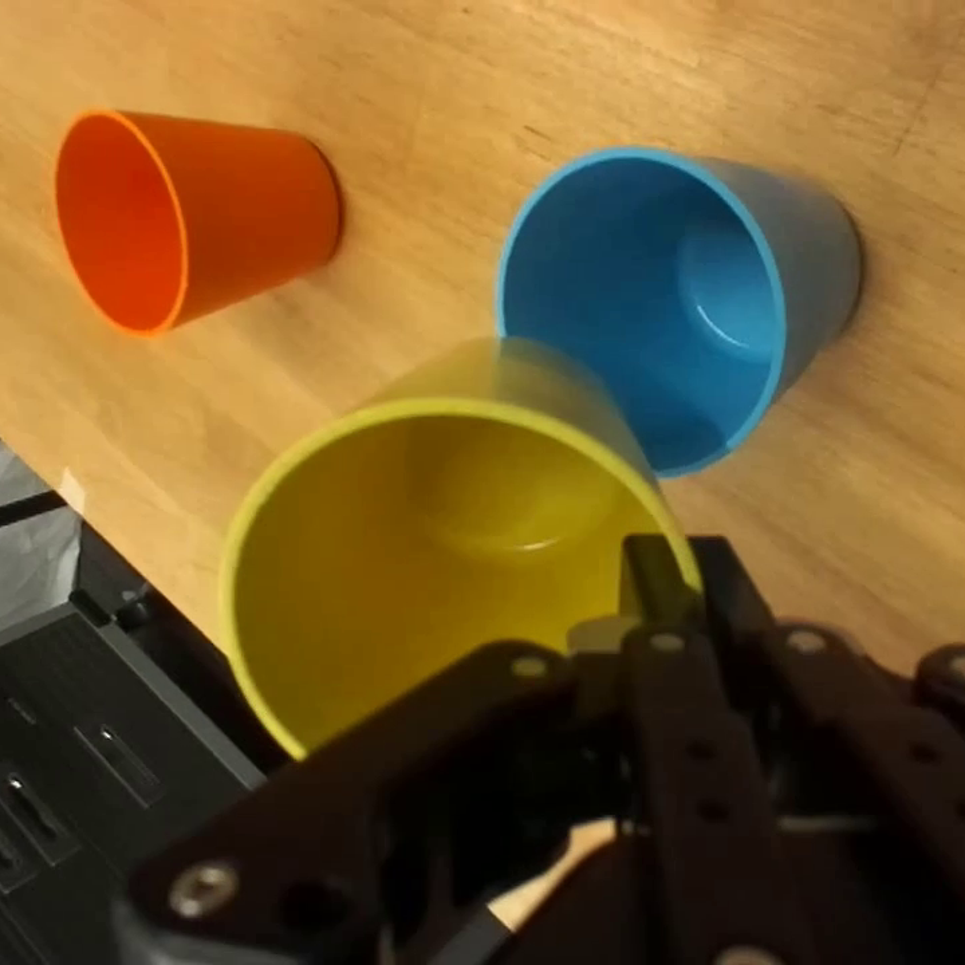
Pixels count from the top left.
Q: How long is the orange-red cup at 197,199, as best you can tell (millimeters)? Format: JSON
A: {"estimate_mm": 103}
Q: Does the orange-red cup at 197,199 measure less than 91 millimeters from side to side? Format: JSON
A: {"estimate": true}
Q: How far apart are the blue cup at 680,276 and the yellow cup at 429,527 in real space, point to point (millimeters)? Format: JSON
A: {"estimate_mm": 127}
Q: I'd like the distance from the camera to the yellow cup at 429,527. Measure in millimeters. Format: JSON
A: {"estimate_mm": 231}
